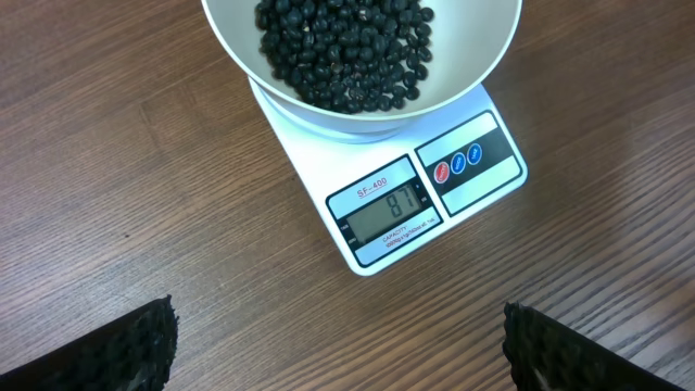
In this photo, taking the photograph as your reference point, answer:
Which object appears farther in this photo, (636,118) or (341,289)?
(636,118)

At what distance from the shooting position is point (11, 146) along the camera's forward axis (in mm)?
250

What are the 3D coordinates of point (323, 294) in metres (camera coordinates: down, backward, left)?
(0.071, -0.253, 0.019)

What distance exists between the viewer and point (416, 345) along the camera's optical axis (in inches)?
9.98

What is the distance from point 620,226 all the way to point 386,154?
0.665 feet

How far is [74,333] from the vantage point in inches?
9.27

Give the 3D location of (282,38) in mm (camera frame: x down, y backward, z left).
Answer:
(-101, -225, 43)

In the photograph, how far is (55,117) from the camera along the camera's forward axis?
0.256 m

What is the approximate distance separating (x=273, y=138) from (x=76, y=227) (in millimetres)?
151

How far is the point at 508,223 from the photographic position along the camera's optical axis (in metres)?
0.273

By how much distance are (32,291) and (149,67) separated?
0.177 metres

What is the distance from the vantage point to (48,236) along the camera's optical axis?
0.243 meters

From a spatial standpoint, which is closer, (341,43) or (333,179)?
(341,43)

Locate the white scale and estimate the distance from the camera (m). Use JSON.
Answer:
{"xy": [428, 201], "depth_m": 0.251}

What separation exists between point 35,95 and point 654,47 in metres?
0.507

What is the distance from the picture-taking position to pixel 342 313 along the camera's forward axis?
25.2 centimetres

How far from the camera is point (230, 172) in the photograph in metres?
0.261

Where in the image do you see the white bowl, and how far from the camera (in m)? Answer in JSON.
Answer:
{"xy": [358, 60], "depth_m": 0.224}

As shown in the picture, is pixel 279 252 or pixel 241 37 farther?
pixel 279 252
